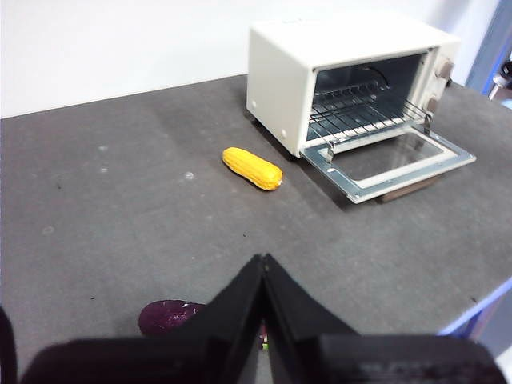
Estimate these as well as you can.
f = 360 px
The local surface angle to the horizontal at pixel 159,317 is 27 deg.
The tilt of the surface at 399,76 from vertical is 4 deg.
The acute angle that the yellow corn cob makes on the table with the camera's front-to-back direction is 52 deg.
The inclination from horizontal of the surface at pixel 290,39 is 3 deg.
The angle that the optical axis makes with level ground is 41 deg.
